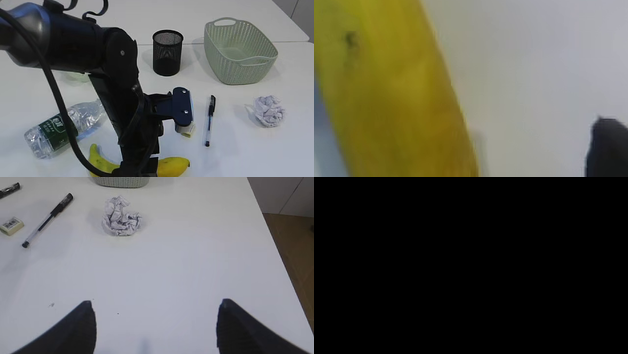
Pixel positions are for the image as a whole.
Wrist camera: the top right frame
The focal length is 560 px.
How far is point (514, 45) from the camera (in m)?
0.17
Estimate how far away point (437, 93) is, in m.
0.14
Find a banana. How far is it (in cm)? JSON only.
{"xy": [381, 98], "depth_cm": 13.3}
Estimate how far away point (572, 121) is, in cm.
17.8
